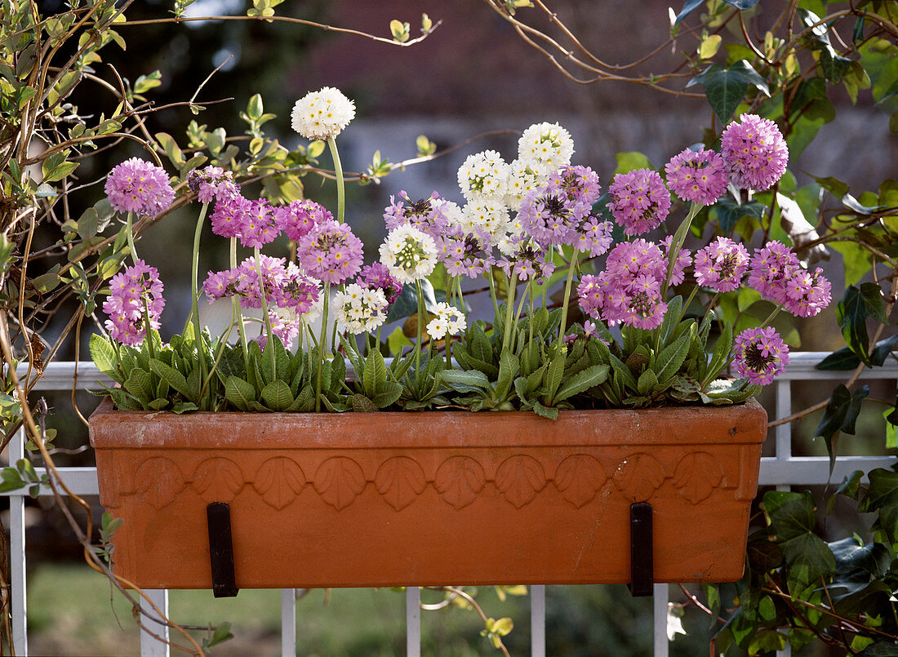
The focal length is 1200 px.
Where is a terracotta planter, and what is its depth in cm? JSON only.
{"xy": [429, 497], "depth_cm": 104.6}
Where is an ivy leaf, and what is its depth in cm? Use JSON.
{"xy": [798, 538], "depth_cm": 122.8}
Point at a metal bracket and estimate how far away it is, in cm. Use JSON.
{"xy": [221, 550], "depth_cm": 103.9}
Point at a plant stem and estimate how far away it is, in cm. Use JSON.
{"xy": [197, 302], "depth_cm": 105.6}
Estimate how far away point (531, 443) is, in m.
1.03
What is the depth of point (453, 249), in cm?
101.9
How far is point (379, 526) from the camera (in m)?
1.05
